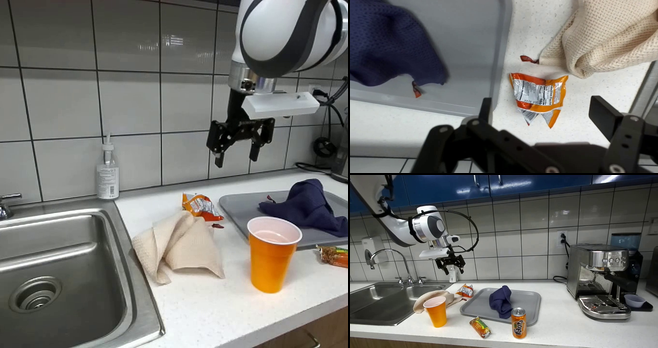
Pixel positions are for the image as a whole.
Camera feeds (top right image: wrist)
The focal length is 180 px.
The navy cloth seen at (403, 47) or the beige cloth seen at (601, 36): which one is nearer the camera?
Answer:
the beige cloth
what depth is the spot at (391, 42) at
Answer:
28.9 cm
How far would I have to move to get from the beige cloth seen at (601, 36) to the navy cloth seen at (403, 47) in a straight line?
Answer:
30.9 cm
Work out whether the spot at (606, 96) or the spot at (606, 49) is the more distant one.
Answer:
the spot at (606, 96)
